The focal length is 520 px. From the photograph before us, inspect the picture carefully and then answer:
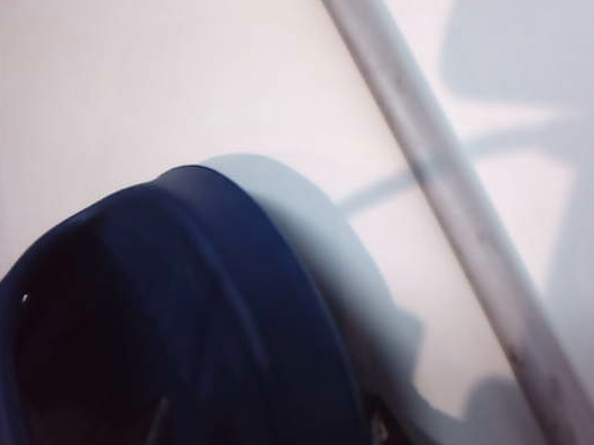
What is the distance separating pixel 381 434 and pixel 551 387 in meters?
0.032

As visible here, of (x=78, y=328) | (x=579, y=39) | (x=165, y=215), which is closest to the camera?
(x=579, y=39)

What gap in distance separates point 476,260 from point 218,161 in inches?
3.02

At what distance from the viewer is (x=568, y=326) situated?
7.5cm

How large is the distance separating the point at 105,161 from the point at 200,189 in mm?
78

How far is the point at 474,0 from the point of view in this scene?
85mm

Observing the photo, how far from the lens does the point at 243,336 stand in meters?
0.097

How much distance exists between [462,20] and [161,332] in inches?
3.51

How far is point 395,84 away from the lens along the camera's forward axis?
3.80 inches

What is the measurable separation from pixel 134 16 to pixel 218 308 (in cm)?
11.1

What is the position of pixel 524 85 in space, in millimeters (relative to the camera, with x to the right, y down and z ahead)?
(36, -21, 80)

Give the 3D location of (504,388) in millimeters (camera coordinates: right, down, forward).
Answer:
(33, 27, 84)

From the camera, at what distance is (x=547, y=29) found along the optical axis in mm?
77

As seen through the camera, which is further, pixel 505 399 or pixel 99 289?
pixel 99 289

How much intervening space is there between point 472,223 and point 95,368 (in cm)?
10.3

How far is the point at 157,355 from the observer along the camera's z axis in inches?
4.80

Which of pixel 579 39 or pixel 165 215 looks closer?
pixel 579 39

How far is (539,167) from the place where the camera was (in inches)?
3.07

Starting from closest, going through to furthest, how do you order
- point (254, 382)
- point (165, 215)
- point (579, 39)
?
point (579, 39) → point (254, 382) → point (165, 215)

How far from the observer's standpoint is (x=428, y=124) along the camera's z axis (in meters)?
0.092

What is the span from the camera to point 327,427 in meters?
0.092

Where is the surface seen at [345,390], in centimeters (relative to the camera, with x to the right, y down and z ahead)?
(0.9, 3.1, 9.5)

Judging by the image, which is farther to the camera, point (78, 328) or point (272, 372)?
point (78, 328)
